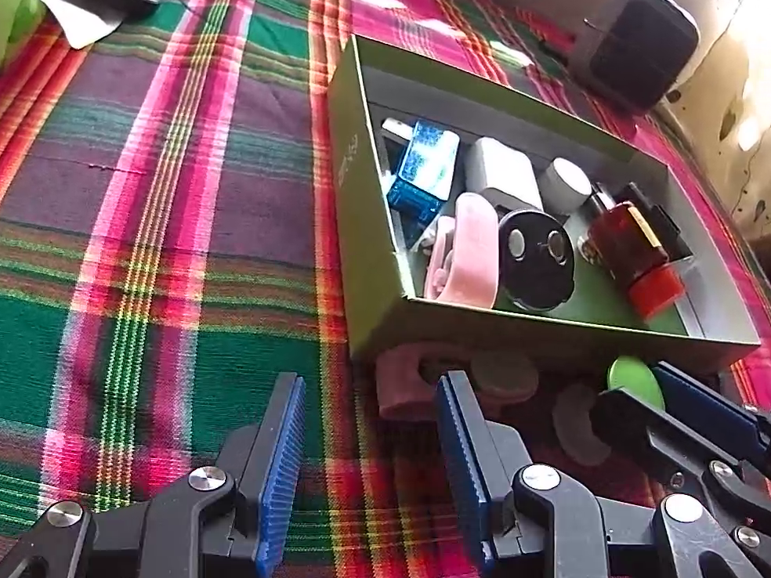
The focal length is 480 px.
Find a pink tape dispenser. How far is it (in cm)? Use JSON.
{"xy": [462, 275], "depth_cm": 15.3}
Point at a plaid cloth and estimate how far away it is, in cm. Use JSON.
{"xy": [23, 289], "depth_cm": 11.5}
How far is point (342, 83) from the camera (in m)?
0.20
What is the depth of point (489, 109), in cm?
24.4
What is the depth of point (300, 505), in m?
0.11
